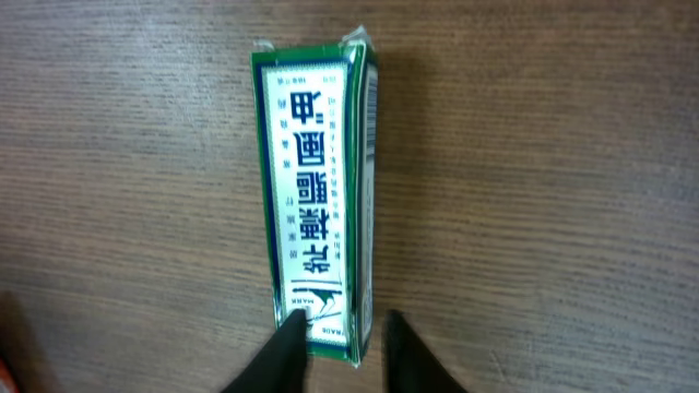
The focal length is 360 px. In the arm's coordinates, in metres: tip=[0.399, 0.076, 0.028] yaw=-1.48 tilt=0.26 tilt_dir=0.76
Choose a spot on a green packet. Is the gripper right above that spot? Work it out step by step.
Green packet: at (314, 81)
Where the gripper would land: (350, 309)
Gap right in the image ~ -0.009 m
Gap up in the image ~ 0.063 m
Image right, in the arm's axes = (cos(yaw), sin(yaw)) = (cos(-1.48), sin(-1.48)) = (0.091, -0.996)
Image up, in the arm's axes = (-sin(yaw), cos(yaw)) = (0.996, 0.091)
Move = gap right * image right + gap up * image up = -0.009 * (0.091, -0.996) + 0.063 * (0.996, 0.091) = (0.062, 0.015) m
New position = tip + move = (0.399, 0.076) + (0.062, 0.015) = (0.461, 0.091) m
Length of the move = sqrt(0.062**2 + 0.015**2) = 0.064 m
Lined up (within 0.02 m)? 0.064 >= 0.02, so no
